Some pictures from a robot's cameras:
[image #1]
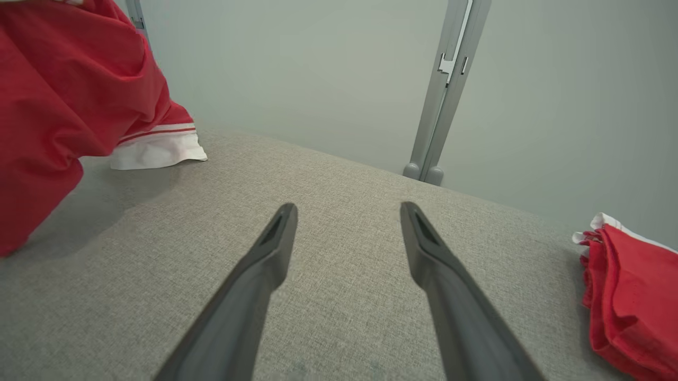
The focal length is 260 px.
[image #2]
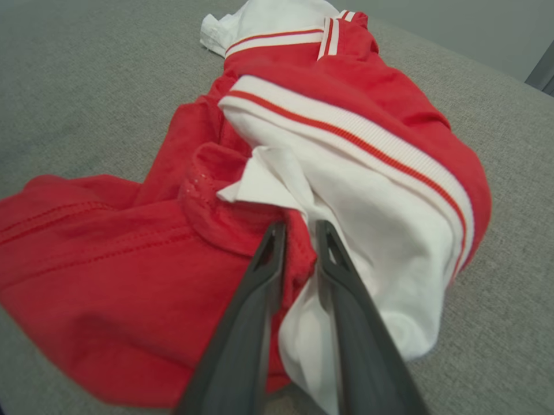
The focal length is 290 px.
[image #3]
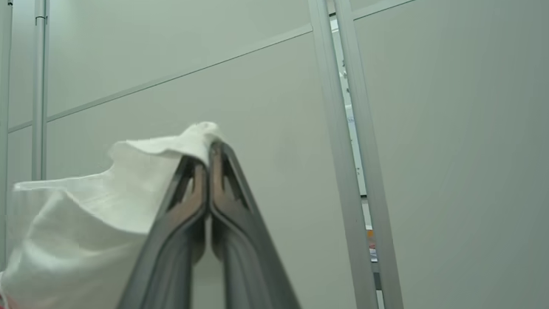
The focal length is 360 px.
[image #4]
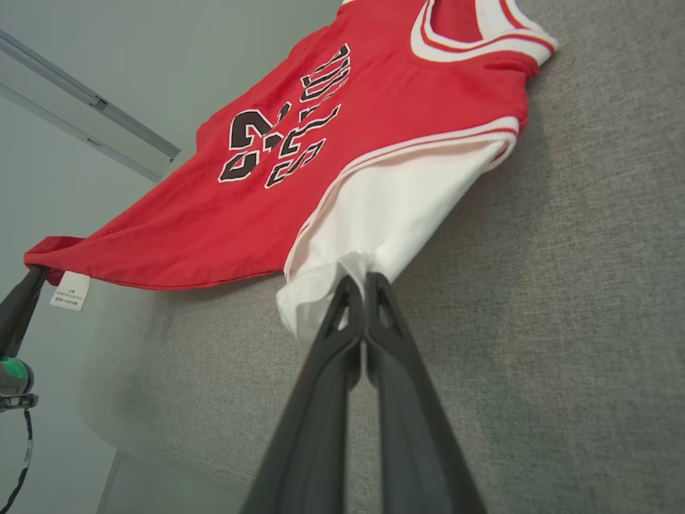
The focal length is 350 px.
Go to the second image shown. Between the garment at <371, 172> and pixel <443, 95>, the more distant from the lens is pixel <443, 95>.
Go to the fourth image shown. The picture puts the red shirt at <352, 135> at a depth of 23 cm.
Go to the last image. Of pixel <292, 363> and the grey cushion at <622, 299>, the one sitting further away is pixel <292, 363>.
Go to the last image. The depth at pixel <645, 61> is 13 cm.
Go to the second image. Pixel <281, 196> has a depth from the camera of 9 cm.
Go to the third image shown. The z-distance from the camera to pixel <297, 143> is 72 cm.
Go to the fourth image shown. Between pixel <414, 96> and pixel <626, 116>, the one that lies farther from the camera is pixel <414, 96>.
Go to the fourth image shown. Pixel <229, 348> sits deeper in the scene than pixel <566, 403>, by 15 cm.
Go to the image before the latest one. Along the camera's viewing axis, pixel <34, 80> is 96 cm out.
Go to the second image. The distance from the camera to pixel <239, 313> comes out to 6 cm.
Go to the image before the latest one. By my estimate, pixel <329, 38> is 69 cm from the camera.
